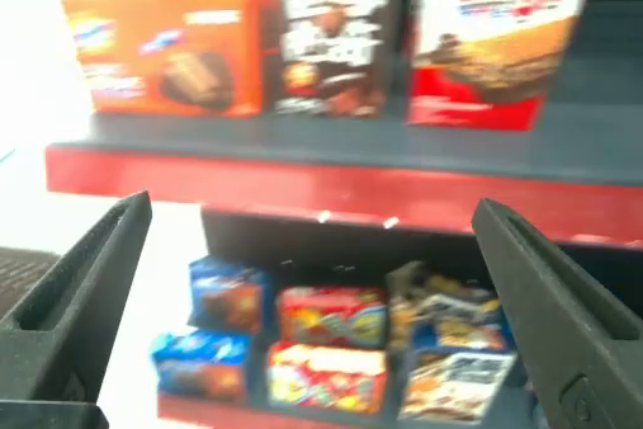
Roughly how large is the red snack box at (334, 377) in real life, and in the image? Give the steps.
Physical size ≈ 16.0 cm
Opposite edges: (268, 371), (384, 383)
Size in the image = √((384 - 268)² + (383 - 371)²) = 117 px
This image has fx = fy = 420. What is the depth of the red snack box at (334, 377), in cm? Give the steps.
Distance from the camera = focal length · physical size / size in the image = 420 · 16.0 / 117 = 57.4 cm
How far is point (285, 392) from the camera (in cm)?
59.5
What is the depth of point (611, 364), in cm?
7.1
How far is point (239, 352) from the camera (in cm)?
57.9
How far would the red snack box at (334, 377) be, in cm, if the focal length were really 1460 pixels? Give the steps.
Distance from the camera = focal length · physical size / size in the image = 1460 · 16.0 / 117 = 199.7 cm
